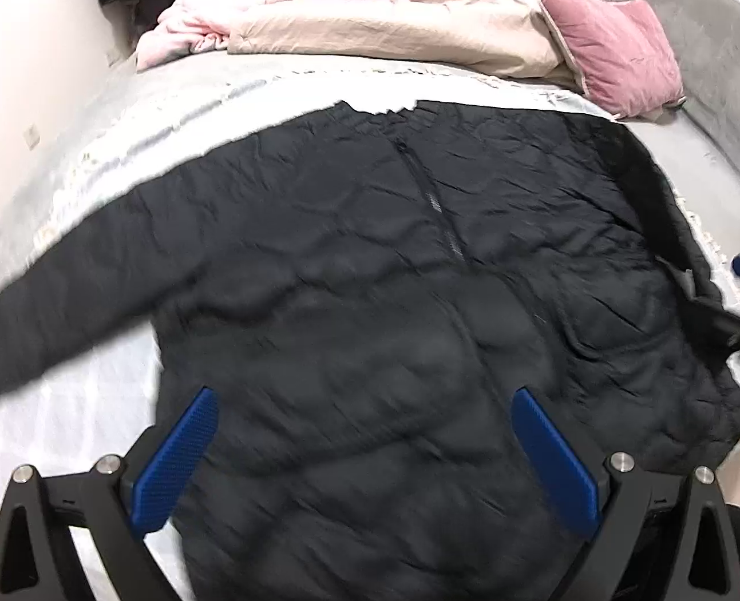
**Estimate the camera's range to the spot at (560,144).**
The depth is 40.4 cm.

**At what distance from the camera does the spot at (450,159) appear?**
Somewhere near 39.1 cm.

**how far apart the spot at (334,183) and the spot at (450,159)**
14.8 cm or so.

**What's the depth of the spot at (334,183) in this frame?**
I'd say 35.0 cm.

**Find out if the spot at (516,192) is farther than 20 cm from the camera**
Yes.

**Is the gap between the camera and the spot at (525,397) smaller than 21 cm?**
Yes.

